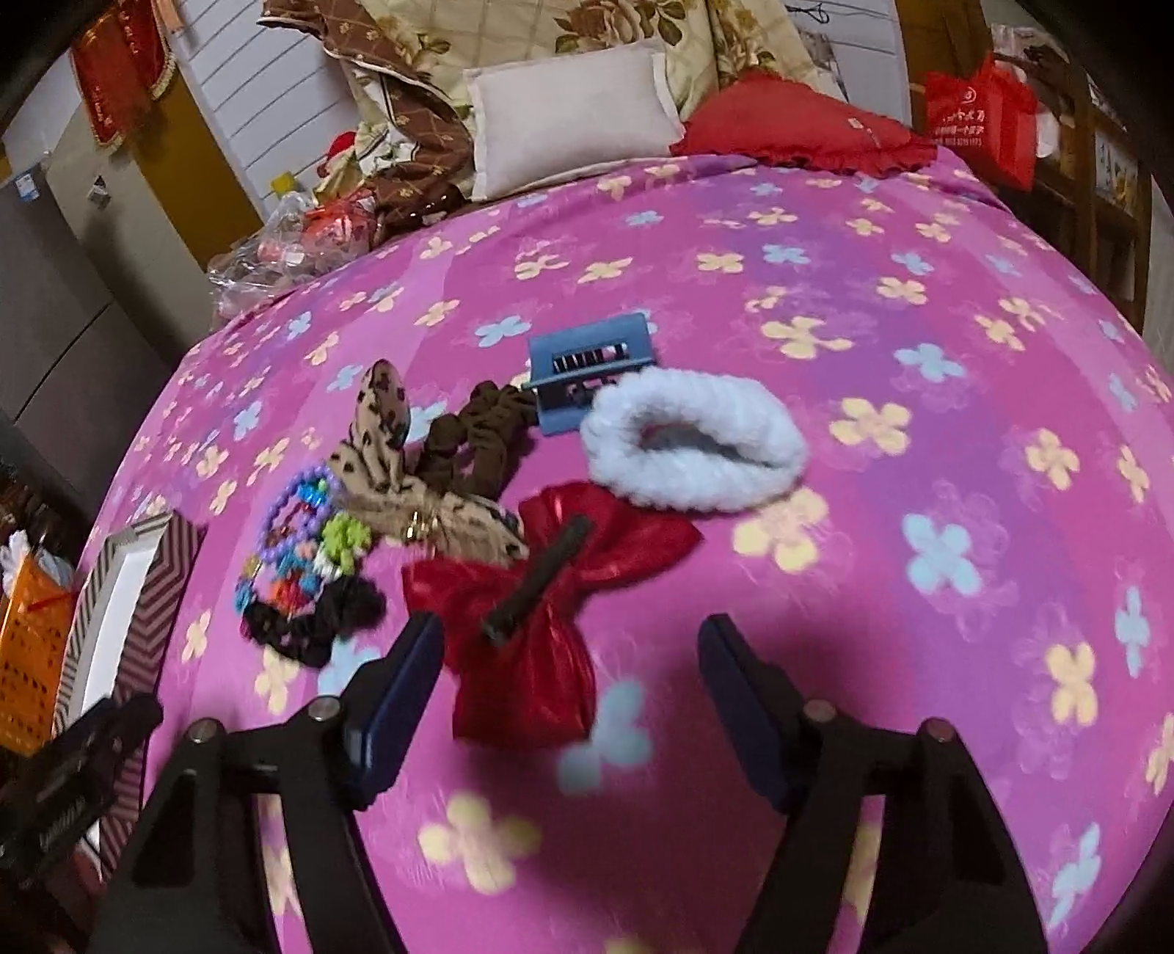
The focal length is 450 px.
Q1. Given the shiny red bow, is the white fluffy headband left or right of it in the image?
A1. right

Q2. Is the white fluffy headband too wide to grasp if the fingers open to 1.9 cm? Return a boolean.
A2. true

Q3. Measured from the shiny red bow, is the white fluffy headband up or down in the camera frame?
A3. up

